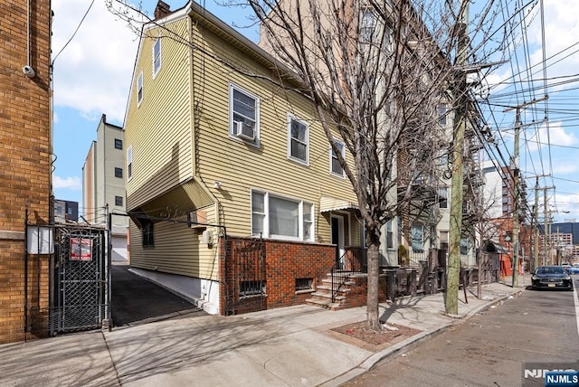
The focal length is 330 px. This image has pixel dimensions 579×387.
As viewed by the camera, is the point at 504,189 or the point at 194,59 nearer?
the point at 194,59

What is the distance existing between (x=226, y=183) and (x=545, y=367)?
780 cm

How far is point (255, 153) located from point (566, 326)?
992 cm

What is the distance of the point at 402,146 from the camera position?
8.26 m

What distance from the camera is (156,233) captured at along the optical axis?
12.7m

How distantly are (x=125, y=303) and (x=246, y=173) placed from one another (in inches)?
195

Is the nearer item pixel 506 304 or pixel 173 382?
pixel 173 382

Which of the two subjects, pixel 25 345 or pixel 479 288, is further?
pixel 479 288

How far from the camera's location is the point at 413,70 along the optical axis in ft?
24.1

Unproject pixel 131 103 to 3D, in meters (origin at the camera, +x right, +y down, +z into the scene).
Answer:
(-7.17, -4.09, 15.14)

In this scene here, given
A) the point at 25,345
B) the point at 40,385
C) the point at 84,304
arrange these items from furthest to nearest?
1. the point at 84,304
2. the point at 25,345
3. the point at 40,385

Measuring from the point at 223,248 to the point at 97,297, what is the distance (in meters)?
2.90

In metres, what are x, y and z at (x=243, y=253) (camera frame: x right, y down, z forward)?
(-1.24, 1.63, 9.04)

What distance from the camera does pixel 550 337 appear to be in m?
7.71

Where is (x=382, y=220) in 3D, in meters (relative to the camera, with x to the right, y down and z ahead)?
(2.12, 0.61, 7.63)

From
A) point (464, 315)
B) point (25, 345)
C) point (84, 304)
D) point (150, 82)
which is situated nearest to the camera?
point (25, 345)

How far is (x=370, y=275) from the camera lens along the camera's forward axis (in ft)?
24.4

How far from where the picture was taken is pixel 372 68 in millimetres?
7379

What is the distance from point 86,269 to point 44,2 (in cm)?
537

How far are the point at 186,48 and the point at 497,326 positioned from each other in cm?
1139

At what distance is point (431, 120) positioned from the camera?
791cm

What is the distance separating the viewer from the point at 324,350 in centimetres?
609

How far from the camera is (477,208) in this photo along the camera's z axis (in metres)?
15.4
